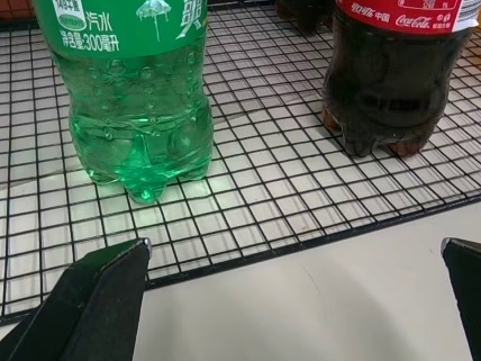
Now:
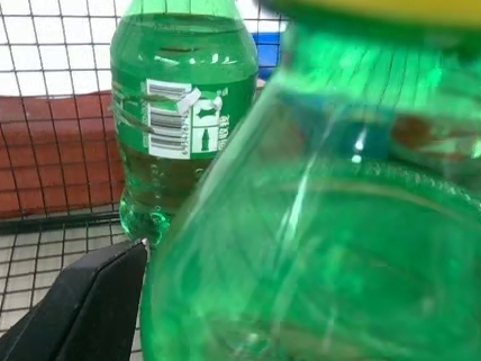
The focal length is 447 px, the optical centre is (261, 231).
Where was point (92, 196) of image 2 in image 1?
hidden
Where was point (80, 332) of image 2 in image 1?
on the gripper
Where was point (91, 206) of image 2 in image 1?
hidden
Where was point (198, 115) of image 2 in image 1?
out of view
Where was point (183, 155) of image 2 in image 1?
out of view
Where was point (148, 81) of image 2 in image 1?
out of view
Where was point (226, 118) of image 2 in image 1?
out of view
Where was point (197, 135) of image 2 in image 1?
out of view
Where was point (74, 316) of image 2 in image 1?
on the gripper
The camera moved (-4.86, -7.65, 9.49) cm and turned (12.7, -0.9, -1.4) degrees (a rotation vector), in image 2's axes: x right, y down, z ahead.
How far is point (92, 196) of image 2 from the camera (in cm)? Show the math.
Match in image 1: hidden, so can't triangulate
Depth ≈ 25.8 cm
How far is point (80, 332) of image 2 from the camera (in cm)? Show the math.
Match in image 1: it moves with the camera, so can't triangulate
Depth ≈ 6.7 cm
